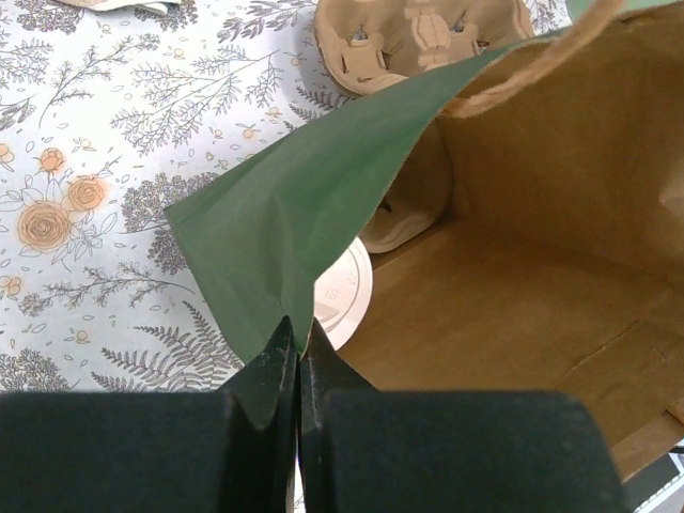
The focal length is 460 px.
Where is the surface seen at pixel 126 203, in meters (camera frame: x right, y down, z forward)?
(-0.180, -0.044, 0.371)

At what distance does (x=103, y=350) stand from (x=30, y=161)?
0.540ft

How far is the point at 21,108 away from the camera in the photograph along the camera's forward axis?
359 millimetres

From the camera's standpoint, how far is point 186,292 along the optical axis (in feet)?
1.225

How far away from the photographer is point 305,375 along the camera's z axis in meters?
0.094

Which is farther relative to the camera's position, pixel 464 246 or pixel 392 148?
pixel 464 246

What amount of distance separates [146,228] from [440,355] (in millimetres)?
257

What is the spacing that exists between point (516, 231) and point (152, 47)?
13.52 inches

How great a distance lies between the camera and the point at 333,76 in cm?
38.9

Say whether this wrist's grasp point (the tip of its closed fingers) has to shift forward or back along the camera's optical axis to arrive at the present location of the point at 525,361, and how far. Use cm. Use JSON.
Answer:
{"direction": "forward", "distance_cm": 8.6}

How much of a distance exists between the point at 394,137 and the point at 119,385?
1.045ft

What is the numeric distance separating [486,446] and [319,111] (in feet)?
1.409

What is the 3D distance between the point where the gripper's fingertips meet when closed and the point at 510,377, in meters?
0.131

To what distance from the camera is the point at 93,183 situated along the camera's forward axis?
366mm

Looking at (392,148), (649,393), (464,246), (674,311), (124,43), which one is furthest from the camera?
(124,43)

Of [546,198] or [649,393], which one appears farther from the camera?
[546,198]

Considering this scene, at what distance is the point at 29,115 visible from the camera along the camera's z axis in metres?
0.360

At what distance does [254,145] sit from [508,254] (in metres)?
0.234

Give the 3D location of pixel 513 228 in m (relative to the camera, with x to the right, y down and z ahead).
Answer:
(0.117, -0.019, 0.324)

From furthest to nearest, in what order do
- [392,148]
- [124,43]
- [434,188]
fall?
1. [124,43]
2. [434,188]
3. [392,148]

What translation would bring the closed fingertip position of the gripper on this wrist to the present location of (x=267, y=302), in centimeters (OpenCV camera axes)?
(-1.1, -0.5, 0.1)

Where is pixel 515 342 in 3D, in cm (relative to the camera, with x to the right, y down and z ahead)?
(9.1, 4.6, 24.8)

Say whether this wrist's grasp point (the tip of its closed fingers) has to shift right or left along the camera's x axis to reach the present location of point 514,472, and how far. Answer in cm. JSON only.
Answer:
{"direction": "right", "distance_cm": 2.5}

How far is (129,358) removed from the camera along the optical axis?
13.86 inches

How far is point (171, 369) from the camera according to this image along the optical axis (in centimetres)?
36.0

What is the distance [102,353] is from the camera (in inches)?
13.65

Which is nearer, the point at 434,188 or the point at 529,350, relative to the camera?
the point at 529,350
